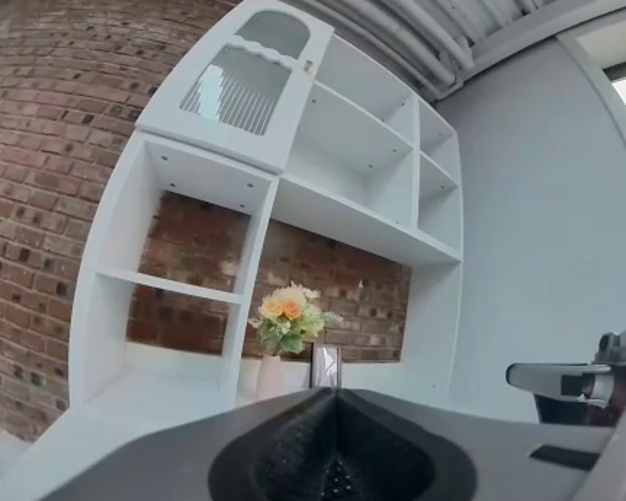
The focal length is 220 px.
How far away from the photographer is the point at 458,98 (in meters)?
1.156

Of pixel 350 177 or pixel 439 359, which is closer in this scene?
pixel 439 359

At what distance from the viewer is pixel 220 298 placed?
0.345 metres

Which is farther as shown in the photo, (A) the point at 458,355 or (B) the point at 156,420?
(A) the point at 458,355

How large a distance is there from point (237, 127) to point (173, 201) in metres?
0.352

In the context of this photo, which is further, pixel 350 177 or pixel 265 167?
pixel 350 177

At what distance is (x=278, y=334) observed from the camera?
416mm

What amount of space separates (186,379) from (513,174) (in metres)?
1.489

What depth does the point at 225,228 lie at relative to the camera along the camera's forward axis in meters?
0.662

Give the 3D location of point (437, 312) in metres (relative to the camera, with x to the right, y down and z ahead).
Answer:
(0.458, 0.224, 0.705)

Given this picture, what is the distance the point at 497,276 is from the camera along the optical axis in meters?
0.746

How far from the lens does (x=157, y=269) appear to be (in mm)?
560

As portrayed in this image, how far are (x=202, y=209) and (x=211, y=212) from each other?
1.09 inches

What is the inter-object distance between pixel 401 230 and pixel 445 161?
1.825 feet

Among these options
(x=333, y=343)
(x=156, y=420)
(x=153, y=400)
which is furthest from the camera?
(x=333, y=343)

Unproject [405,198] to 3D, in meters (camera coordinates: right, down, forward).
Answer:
(0.277, -0.163, 0.625)

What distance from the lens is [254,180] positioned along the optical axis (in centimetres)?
42.7

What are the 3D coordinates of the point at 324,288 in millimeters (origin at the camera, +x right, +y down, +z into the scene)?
(41, 135, 773)

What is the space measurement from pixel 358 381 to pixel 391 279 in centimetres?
46.0

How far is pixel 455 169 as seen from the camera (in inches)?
31.14

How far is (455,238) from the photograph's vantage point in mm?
715

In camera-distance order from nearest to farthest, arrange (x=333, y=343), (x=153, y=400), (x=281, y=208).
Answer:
(x=153, y=400), (x=281, y=208), (x=333, y=343)

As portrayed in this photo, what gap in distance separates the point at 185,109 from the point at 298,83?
0.266 m
